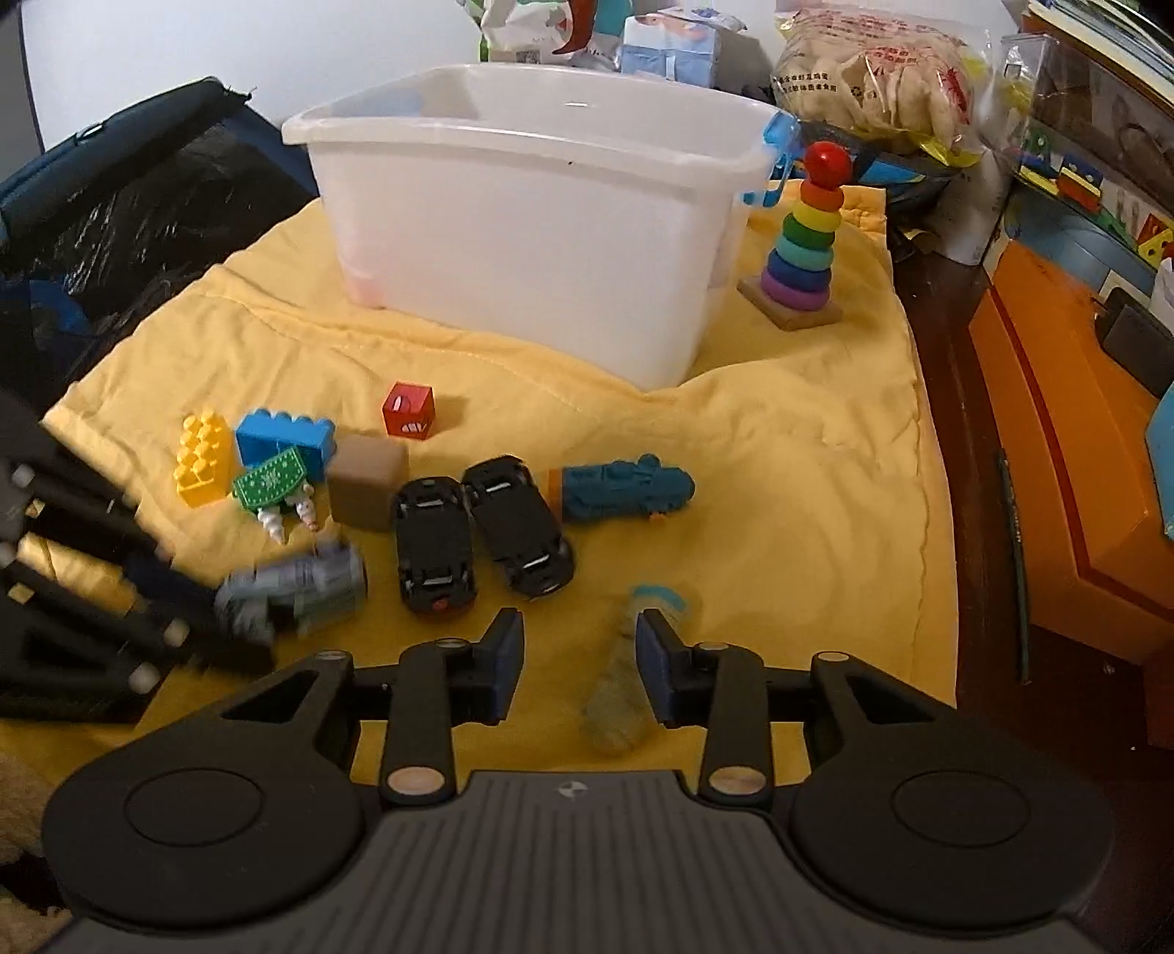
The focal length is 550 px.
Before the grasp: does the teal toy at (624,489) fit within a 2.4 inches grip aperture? yes
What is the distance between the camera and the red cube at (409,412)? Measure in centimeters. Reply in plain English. In this image, the depth of the red cube at (409,412) is roughly 25.2 centimeters.
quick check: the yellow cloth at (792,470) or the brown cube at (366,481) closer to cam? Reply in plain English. The yellow cloth at (792,470) and the brown cube at (366,481) differ in depth, and the closer of them is the brown cube.
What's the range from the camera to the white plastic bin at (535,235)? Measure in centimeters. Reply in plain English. The camera sees the white plastic bin at (535,235) at a depth of 23.9 centimeters.
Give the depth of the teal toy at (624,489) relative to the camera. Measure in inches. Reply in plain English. The range from the camera to the teal toy at (624,489) is 9.1 inches.
